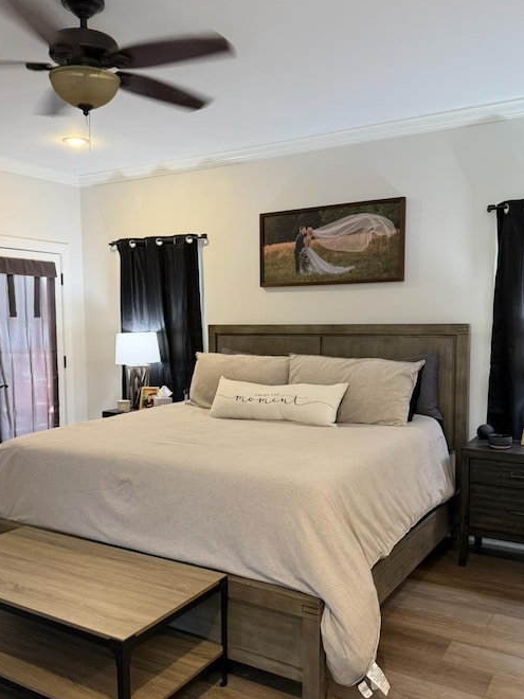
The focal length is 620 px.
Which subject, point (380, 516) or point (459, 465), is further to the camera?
point (459, 465)

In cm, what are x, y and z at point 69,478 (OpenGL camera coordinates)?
(-90, -60, -285)

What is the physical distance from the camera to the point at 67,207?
5.51m

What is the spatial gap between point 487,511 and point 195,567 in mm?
1862

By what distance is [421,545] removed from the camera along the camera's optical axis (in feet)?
10.6

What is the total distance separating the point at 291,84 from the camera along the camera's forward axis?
3.39 m

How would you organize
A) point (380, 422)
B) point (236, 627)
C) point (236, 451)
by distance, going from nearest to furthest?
point (236, 627)
point (236, 451)
point (380, 422)

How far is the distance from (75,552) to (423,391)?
2303mm

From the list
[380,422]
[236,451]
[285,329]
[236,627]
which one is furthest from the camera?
[285,329]

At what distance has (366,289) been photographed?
4320 mm

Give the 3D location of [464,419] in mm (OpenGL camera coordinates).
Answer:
(1275, -446, -3953)

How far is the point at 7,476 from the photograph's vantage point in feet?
10.1

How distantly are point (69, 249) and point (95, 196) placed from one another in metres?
0.53

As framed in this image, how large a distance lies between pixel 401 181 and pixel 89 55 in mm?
2331

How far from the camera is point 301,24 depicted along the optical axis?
2697mm

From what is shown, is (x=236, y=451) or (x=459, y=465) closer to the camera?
(x=236, y=451)

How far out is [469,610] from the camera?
9.97 ft

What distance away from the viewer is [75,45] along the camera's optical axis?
2.39 metres

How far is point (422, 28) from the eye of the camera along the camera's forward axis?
275 cm

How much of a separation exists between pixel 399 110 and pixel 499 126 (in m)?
0.60

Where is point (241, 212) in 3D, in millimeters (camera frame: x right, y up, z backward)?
(-157, 1052, -4795)

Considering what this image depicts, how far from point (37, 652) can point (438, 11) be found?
120 inches

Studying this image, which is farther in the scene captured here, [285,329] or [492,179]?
[285,329]
